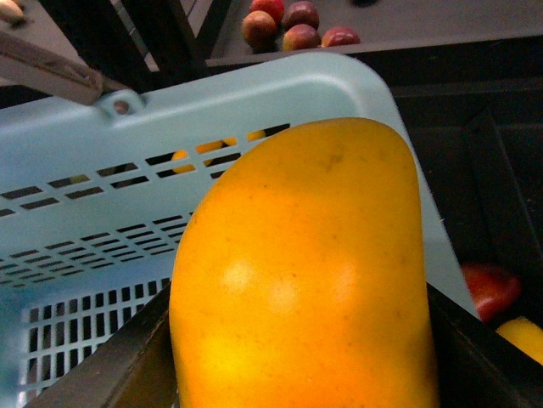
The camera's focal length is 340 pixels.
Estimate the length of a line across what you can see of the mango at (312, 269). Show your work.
Real size ≈ 5.5 cm
Endpoints: (172, 283), (423, 259)
Apparent size = sqrt((423 - 172)^2 + (283 - 259)^2) = 252 px
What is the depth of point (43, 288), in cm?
32.6
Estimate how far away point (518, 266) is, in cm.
41.9
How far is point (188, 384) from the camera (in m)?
0.069
